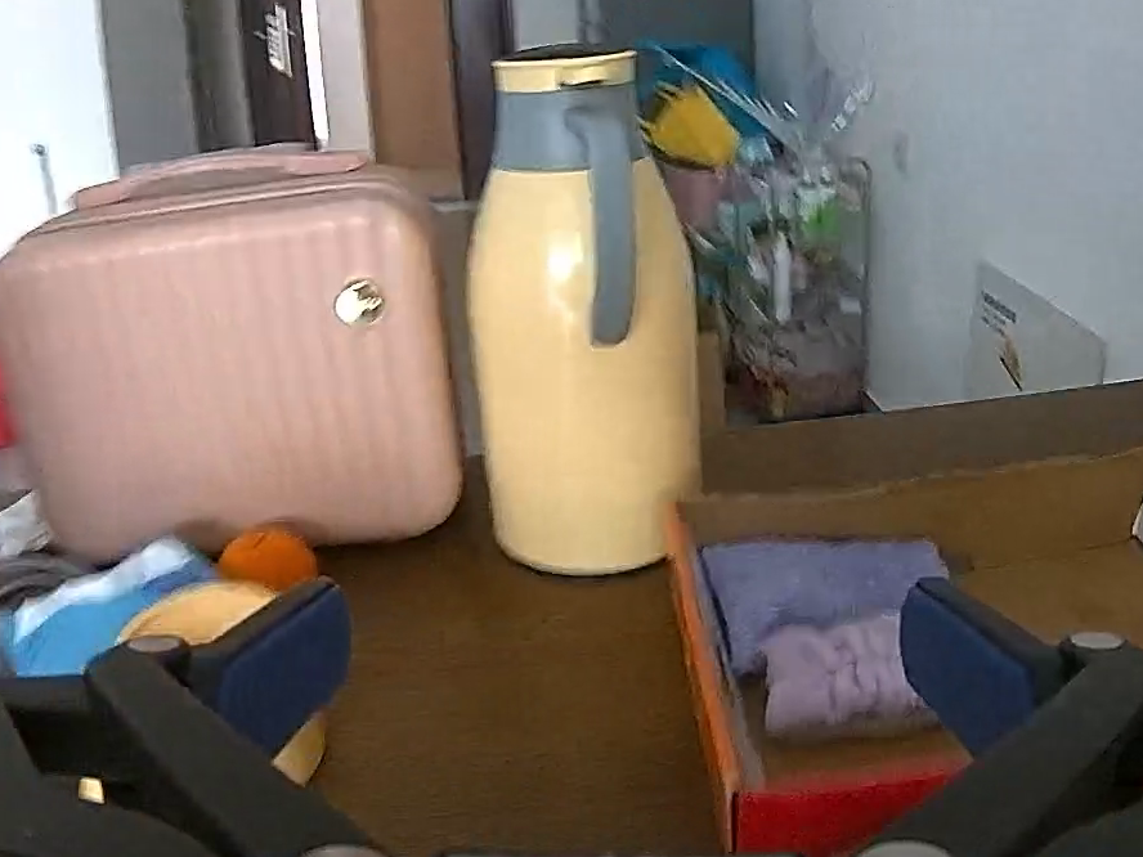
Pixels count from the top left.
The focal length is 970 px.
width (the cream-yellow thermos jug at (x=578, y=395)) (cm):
13.4
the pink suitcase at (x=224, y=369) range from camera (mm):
547
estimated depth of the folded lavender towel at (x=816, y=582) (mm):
506
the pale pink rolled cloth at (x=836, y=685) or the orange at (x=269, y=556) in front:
pale pink rolled cloth
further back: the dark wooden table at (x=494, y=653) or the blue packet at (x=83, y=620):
dark wooden table
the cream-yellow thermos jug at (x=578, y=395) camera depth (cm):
54.8
